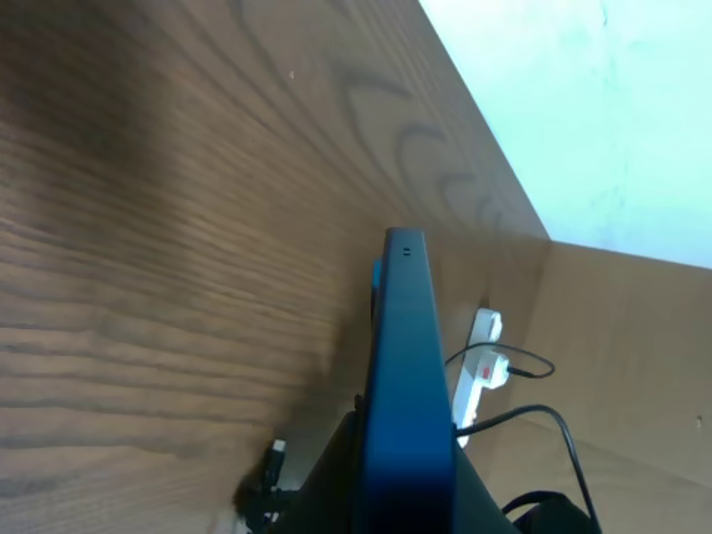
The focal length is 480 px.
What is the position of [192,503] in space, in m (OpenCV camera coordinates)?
(-0.096, 0.140, 0.292)

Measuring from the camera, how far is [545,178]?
0.702m

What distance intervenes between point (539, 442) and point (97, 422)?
3.280 feet

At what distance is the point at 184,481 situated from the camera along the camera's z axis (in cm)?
28.3

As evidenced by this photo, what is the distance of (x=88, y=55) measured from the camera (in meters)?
0.191

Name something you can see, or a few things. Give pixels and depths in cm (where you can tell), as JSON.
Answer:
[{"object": "phone", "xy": [410, 341]}, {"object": "black cable", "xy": [570, 444]}, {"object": "socket", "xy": [476, 370], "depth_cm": 67.8}]

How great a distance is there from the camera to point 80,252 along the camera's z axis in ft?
0.676

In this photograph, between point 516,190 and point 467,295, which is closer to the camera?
point 467,295

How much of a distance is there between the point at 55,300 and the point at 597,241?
99.2cm

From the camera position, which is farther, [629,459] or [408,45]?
[629,459]

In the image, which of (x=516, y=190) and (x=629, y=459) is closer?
(x=516, y=190)

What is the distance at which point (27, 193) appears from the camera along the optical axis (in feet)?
0.607

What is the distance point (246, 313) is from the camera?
296mm

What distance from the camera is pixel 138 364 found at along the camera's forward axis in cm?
24.0

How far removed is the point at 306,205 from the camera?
320 mm

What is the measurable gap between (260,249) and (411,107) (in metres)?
0.201

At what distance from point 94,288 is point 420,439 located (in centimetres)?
19.0

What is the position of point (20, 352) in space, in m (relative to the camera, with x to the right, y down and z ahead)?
(-0.128, 0.033, 0.195)
